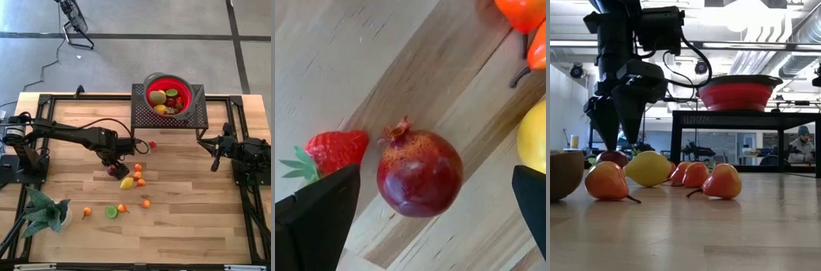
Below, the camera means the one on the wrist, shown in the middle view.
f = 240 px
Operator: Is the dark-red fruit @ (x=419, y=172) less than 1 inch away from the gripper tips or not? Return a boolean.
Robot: True
